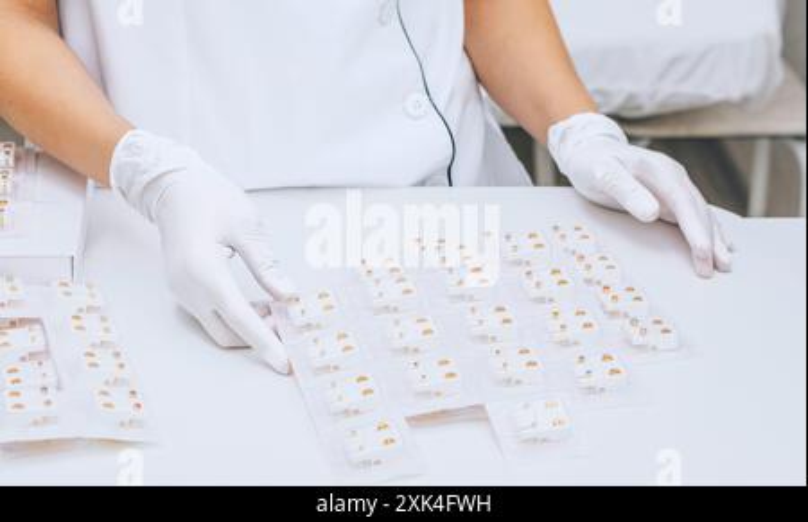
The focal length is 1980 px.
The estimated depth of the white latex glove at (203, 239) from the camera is 1415 mm.
